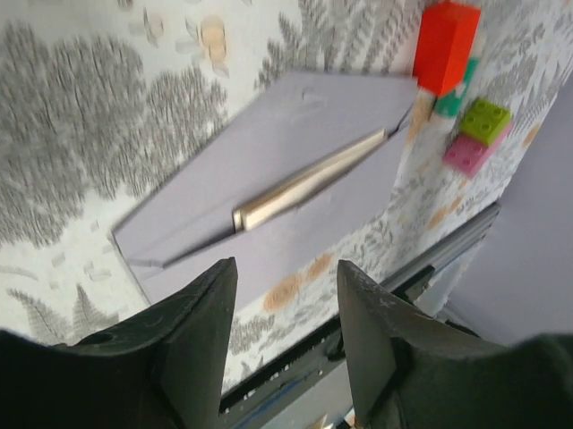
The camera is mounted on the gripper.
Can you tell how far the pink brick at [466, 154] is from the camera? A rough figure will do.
37 centimetres
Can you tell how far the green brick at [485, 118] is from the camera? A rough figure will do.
36 centimetres
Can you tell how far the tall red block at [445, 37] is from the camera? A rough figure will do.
24 centimetres
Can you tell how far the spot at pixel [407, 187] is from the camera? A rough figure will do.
37 centimetres
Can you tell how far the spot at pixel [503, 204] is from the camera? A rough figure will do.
69 centimetres
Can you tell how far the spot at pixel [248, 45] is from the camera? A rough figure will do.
17 centimetres
